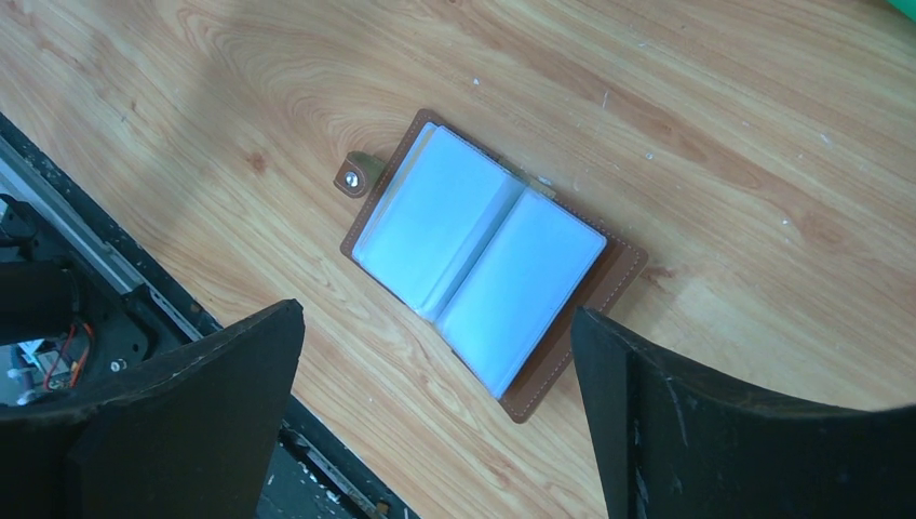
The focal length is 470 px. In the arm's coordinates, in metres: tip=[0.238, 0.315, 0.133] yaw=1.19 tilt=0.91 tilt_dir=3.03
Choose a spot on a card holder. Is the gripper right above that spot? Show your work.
Card holder: pixel (364, 177)
Spot straight below the gripper: (504, 289)
Gap right in the image: about -0.081 m
Gap up in the image: about 0.061 m
Image right, in the arm's axes = (cos(yaw), sin(yaw)) = (cos(1.19), sin(1.19)) = (0.372, 0.928)
Image up, in the arm's axes = (-sin(yaw), cos(yaw)) = (-0.928, 0.372)
Move = gap right * image right + gap up * image up = -0.081 * (0.372, 0.928) + 0.061 * (-0.928, 0.372) = (-0.087, -0.052) m
Goal = tip + move = (0.238, 0.315) + (-0.087, -0.052) = (0.151, 0.263) m
Distance to move = sqrt((-0.087)^2 + (-0.052)^2) = 0.101 m
Lined up (within 0.02 m)? 0.101 >= 0.02, so no
